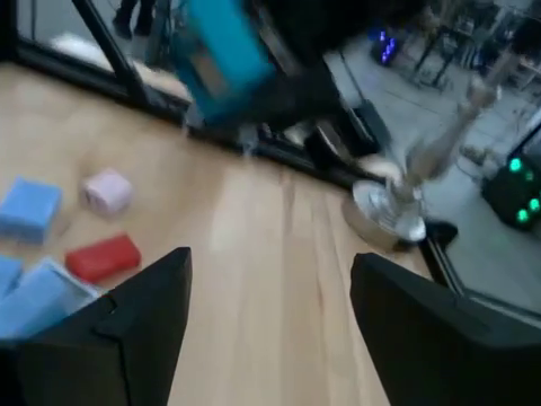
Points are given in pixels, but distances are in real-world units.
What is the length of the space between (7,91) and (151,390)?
56.8 cm

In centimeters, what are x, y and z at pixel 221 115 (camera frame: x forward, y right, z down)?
(17.0, -2.3, -4.1)

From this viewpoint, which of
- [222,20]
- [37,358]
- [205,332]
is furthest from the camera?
[205,332]

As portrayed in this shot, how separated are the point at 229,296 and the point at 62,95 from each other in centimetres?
40.4

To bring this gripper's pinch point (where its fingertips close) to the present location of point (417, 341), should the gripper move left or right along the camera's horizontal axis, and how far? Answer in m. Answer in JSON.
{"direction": "right", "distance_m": 0.028}

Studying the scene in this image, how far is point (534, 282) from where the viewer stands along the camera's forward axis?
2.62m

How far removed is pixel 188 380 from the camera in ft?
0.97

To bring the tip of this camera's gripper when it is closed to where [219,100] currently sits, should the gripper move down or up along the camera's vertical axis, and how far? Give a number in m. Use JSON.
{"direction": "up", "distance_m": 0.060}

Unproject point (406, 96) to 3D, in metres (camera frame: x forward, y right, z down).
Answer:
(5.038, 1.801, -1.425)

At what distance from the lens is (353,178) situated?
26.24 inches

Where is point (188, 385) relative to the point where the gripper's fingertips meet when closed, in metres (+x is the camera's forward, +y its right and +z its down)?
(0.183, -0.068, 0.130)

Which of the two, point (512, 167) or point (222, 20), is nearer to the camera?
point (222, 20)

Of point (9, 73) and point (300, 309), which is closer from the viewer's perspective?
point (300, 309)

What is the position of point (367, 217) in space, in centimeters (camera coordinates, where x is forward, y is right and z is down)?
(55.9, 14.3, 2.1)

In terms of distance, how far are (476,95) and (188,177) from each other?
38.6 centimetres

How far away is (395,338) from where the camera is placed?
3.28 inches

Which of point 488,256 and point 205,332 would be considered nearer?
point 205,332

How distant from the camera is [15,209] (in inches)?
12.34

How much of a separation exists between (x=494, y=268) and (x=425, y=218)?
231.4 cm

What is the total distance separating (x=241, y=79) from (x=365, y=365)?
0.35 meters

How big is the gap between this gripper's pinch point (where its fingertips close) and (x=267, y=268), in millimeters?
328

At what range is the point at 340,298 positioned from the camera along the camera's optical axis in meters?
0.45

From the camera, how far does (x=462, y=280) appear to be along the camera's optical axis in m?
2.27

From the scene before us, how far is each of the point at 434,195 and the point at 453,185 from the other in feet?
1.58

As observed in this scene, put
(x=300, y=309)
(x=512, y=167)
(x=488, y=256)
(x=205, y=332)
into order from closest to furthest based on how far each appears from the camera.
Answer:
(x=205, y=332) → (x=300, y=309) → (x=488, y=256) → (x=512, y=167)

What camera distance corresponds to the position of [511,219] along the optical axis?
317.7 centimetres

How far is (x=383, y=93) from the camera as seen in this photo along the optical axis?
4.76m
